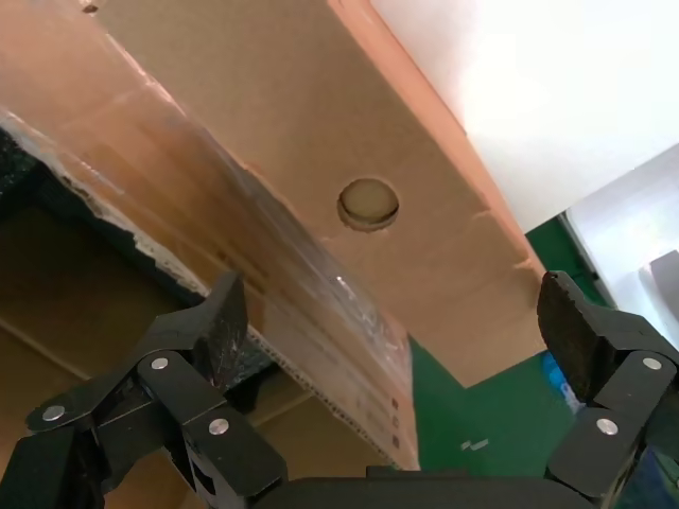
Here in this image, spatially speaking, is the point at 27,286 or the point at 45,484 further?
the point at 27,286

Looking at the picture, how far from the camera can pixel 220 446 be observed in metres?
0.083

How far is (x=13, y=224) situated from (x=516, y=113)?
445 mm

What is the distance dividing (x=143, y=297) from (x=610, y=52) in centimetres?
48.2

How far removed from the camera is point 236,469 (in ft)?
0.255

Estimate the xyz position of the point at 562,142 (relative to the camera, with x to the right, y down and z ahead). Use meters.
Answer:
(0.189, -0.094, 0.382)

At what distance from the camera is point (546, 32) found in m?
0.340

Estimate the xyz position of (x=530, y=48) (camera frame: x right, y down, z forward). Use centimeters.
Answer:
(14.6, -15.7, 34.6)

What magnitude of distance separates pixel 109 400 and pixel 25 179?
285 millimetres

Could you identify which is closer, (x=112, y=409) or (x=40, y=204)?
(x=112, y=409)

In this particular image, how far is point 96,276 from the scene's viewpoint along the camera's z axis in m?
0.466

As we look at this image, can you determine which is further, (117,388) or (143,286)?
(143,286)

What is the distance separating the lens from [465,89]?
36.5cm

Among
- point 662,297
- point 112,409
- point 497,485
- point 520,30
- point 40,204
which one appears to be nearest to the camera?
point 497,485

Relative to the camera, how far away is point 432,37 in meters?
0.344

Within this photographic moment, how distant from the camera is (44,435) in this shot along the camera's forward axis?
88 mm

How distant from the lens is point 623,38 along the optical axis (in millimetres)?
338

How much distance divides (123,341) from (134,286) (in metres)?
0.058

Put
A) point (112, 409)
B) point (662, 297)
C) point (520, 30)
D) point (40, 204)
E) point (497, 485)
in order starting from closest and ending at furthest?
point (497, 485), point (112, 409), point (520, 30), point (40, 204), point (662, 297)

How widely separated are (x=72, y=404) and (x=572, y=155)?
0.402 metres

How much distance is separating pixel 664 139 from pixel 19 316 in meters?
0.571

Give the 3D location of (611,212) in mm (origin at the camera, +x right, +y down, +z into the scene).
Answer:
(458, -71, 757)

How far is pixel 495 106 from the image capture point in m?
0.371
